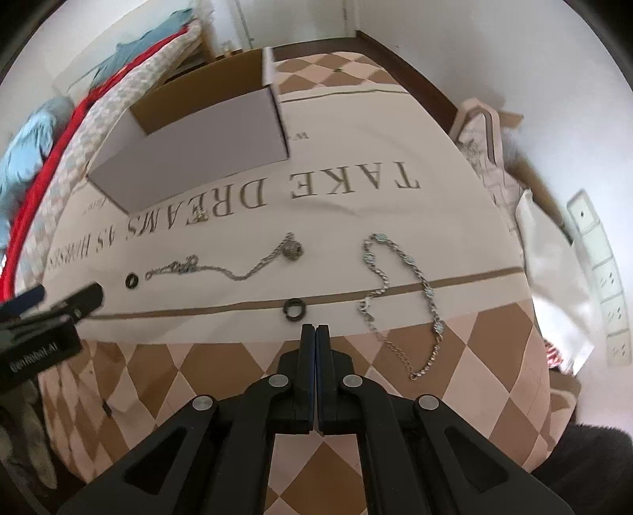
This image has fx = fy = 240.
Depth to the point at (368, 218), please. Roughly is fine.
It's 158 millimeters away.

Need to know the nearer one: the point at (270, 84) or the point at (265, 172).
The point at (270, 84) sits closer.

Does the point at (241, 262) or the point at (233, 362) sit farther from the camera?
Farther: the point at (241, 262)

